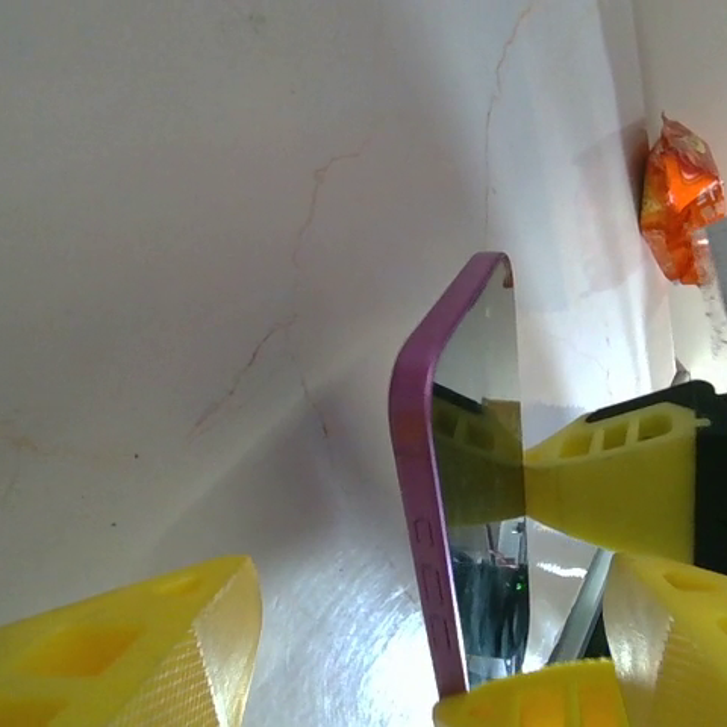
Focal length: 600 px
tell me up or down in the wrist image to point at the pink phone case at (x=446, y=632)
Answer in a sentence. Pointing the TCP at the pink phone case means moving it in the image down.
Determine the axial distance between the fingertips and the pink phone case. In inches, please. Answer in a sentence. Along the tool axis, the pink phone case sits beyond the tool tip by 0.7 in.
